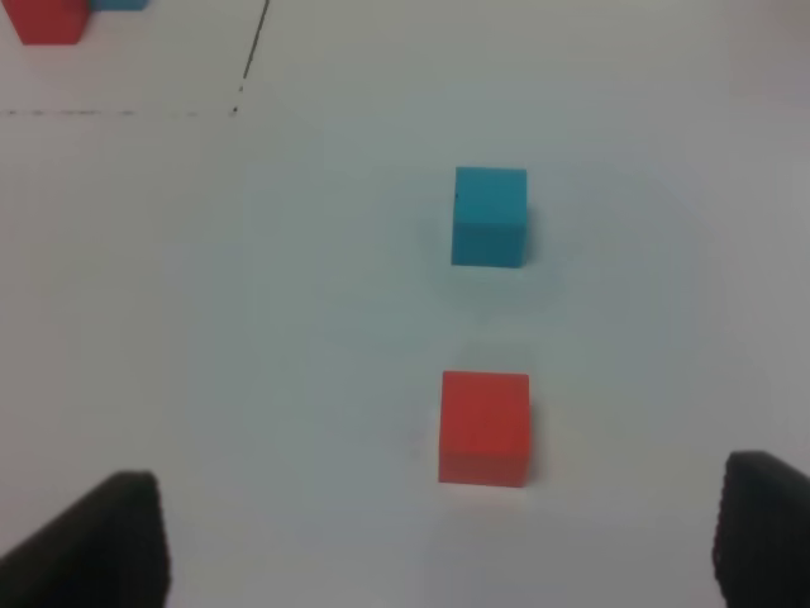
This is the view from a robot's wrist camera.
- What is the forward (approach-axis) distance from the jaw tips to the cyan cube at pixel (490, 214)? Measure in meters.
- 0.301 m.
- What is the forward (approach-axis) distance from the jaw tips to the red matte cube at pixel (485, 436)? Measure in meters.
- 0.193 m.
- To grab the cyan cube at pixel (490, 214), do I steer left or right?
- Right.
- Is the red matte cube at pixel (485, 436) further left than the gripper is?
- No.
